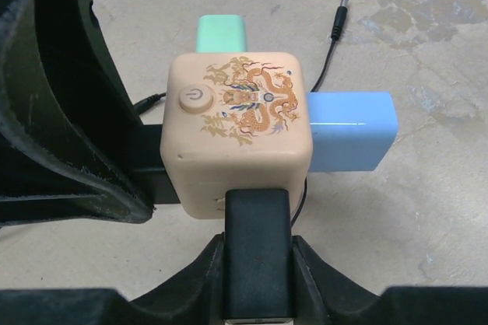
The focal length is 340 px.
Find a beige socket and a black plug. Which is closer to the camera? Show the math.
Beige socket: at (236, 145), depth ≈ 12.3 cm
Black plug: at (342, 11), depth ≈ 25.6 cm
Compare the depths: 12.3 < 25.6
Closer to the camera: beige socket
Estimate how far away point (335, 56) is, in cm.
25.4
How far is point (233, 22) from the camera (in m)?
0.17
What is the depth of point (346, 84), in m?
0.25
